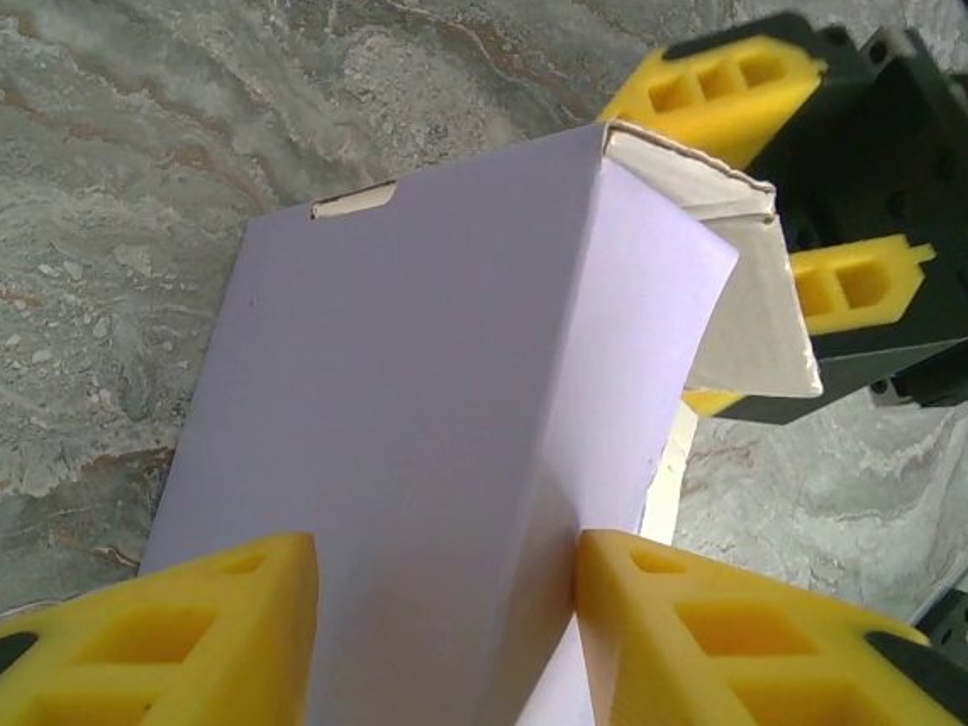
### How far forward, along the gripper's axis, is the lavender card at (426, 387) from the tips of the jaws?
0.019 m

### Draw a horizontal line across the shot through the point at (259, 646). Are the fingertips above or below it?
above

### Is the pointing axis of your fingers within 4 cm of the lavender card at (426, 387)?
yes

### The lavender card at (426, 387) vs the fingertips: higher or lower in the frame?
higher

